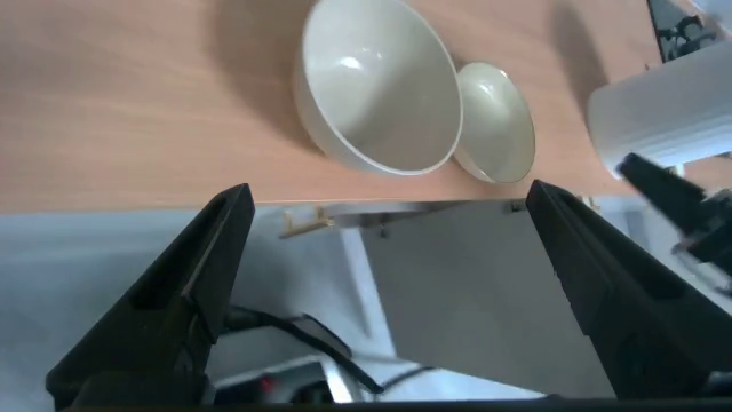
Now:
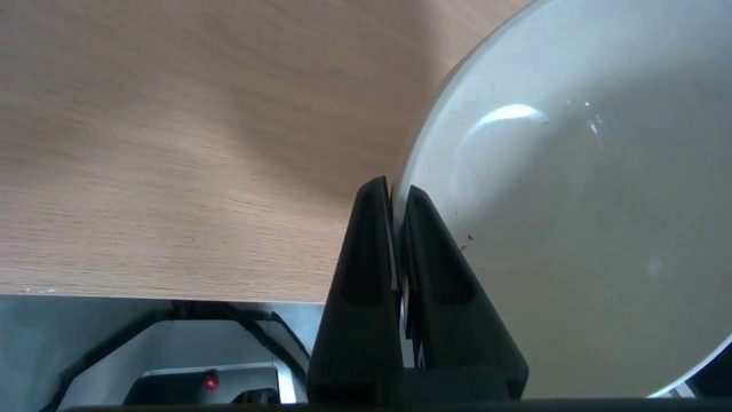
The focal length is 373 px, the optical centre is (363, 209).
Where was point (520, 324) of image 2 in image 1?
[428, 161]
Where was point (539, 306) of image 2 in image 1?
[437, 150]
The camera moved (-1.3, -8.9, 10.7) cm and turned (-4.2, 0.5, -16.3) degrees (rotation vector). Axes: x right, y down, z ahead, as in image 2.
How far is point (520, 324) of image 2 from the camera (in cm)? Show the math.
Same point in image 1: (428, 161)
Lens distortion: small
Without the rotation = (428, 161) rotated by (4.2, -0.5, 16.3) degrees = (440, 153)
Shift in y = 153 - 324 = -171 px
Pixels from centre = 153 - 209 = -56 px
Depth = (focal length * move down - pixels from centre * move ahead) / shift = (373 * (-8.9) - (-56) * 10.7) / (-171) = (-3319.7 - (-599.2)) / (-171) = -2720.5 / (-171) = 15.9 cm
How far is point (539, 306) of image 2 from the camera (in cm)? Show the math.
Same point in image 1: (437, 150)
Lens distortion: small
Without the rotation = (437, 150) rotated by (4.2, -0.5, 16.3) degrees = (452, 145)
Shift in y = 145 - 306 = -161 px
Pixels from centre = 145 - 209 = -64 px
Depth = (focal length * move down - pixels from centre * move ahead) / shift = (373 * (-8.9) - (-64) * 10.7) / (-161) = (-3319.7 - (-684.8)) / (-161) = -2634.9 / (-161) = 16.4 cm
